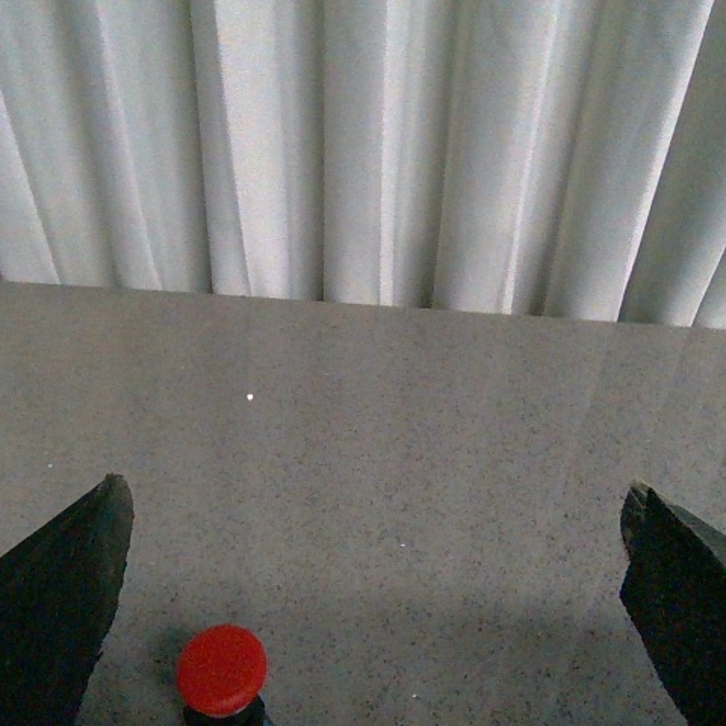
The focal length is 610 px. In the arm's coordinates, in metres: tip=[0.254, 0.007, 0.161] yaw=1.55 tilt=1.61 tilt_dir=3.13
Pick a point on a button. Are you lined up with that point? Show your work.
Button: at (220, 669)
Going straight down, the gripper lands: below the image
Error right in the image ≈ -0.045 m
Error up in the image ≈ 0.081 m
Image right, in the arm's axes = (cos(yaw), sin(yaw)) = (cos(1.55), sin(1.55)) = (0.021, 1.000)
Image up, in the arm's axes = (-sin(yaw), cos(yaw)) = (-1.000, 0.021)
Move = error right * image right + error up * image up = -0.045 * (0.021, 1.000) + 0.081 * (-1.000, 0.021) = (-0.082, -0.043) m
Target = tip + move = (0.254, 0.007) + (-0.082, -0.043) = (0.172, -0.036) m
Distance to move = sqrt((-0.082)^2 + (-0.043)^2) = 0.093 m
Lined up (within 0.02 m)? 0.093 >= 0.02, so no
